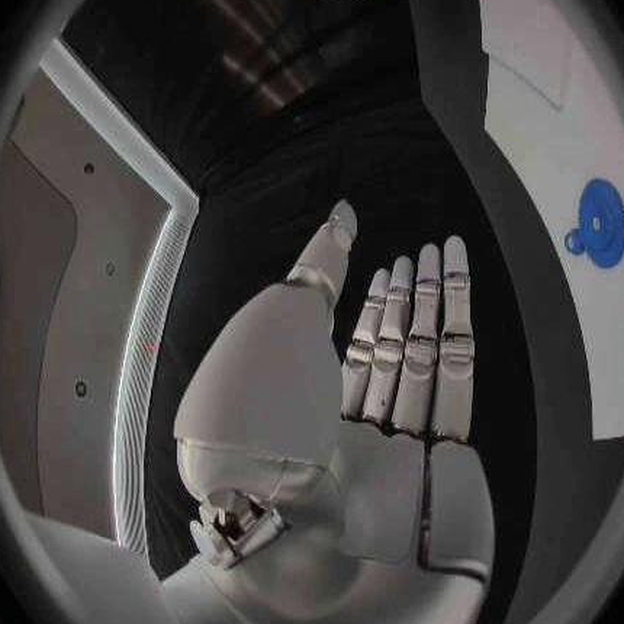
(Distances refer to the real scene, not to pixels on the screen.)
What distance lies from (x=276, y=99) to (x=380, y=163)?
74.6cm

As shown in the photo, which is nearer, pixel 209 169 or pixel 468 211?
pixel 468 211

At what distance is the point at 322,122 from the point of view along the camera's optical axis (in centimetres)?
98.2

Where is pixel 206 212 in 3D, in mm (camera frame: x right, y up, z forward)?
(-844, 629, 1363)

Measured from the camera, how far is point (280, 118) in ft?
3.375

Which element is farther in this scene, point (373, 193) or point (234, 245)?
point (234, 245)

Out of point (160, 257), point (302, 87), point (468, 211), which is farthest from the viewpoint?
point (160, 257)

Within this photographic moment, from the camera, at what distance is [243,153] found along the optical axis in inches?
47.48

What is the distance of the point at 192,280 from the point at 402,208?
1.319 metres

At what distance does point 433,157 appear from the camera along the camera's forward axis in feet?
2.175

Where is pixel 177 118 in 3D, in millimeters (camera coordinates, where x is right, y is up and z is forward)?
(-936, 1054, 908)

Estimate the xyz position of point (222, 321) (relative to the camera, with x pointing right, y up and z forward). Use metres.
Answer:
(-0.471, -0.041, 0.976)

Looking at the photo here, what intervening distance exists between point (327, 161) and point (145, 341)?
1.589m

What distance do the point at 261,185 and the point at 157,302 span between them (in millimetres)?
1059

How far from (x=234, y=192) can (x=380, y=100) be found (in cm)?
106.8

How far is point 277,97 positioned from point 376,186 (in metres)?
0.800

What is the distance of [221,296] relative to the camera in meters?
1.029

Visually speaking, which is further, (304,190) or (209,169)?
(209,169)

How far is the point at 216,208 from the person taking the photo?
1.298 m

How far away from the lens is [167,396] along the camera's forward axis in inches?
43.23

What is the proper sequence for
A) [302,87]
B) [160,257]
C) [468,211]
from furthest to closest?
[160,257] → [302,87] → [468,211]

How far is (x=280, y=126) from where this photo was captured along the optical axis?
1078 millimetres

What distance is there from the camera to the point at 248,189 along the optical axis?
1160 millimetres
